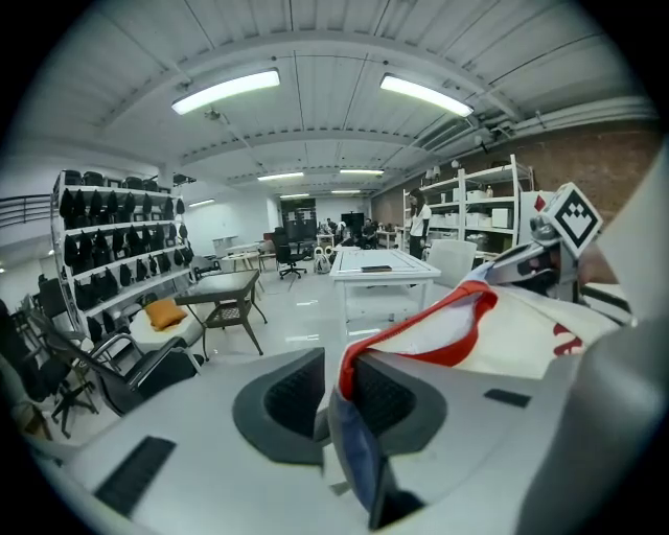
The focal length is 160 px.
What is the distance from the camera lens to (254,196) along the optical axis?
4165mm

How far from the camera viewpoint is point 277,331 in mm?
1604

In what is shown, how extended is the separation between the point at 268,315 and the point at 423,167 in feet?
16.517

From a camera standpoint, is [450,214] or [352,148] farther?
[352,148]

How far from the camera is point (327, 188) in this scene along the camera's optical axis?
14.925ft

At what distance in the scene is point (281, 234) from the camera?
11.170ft

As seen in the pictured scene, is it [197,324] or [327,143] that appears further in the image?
[327,143]

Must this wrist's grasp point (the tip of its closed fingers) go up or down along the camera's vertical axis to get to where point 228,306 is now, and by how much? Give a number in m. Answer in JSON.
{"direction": "down", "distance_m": 0.346}

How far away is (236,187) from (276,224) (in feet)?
5.580

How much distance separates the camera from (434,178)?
9.229 ft

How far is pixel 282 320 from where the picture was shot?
1822mm

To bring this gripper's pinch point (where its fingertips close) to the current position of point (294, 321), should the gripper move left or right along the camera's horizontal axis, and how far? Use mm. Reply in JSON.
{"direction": "left", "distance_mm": 525}

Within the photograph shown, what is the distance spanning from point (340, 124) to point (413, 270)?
3026mm

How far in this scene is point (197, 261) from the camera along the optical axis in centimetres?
230.4

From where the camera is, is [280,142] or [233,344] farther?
[280,142]

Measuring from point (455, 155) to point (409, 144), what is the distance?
1082mm

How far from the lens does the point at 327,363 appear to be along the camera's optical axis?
1.181 metres

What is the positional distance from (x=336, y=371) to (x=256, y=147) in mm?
3807

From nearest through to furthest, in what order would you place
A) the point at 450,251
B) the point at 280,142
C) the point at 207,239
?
1. the point at 450,251
2. the point at 280,142
3. the point at 207,239

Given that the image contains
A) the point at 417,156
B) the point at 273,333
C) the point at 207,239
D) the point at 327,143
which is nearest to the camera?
the point at 273,333

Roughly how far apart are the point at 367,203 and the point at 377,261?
4443 millimetres

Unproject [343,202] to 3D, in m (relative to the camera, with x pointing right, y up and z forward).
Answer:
(0.187, 2.133, 4.791)

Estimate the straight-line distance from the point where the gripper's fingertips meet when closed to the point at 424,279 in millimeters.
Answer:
825

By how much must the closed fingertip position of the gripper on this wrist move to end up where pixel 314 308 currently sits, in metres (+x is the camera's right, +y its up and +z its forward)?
(-0.322, -0.485, 1.958)

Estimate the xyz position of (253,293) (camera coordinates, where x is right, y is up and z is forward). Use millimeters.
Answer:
(-901, -261, 1562)

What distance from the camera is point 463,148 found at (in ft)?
7.198

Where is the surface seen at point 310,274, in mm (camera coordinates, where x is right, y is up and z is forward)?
(-609, -125, 3575)
